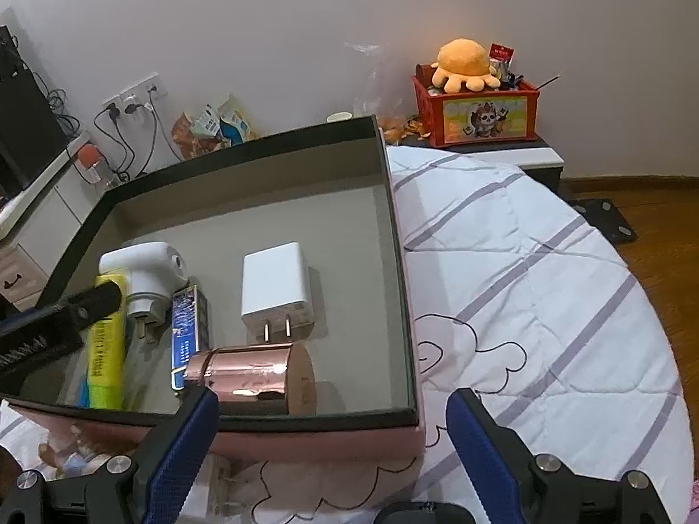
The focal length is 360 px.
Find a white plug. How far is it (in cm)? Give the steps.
Location: (274, 277)
Edge pixels: (242, 297), (309, 288)
Size in pixels = sqrt((309 - 242)^2 + (297 - 288)^2) = 68 px
Actual size ≈ 4.0 cm
Depth = focal length * actual size / size in pixels = 360 * 4.0 / 68 = 21.2 cm
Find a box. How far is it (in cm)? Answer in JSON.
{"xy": [469, 116], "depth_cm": 80.2}
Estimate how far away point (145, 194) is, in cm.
30.7
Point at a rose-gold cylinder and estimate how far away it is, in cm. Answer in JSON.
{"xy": [252, 380], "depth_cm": 14.3}
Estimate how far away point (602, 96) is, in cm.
85.8
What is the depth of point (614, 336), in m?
0.154
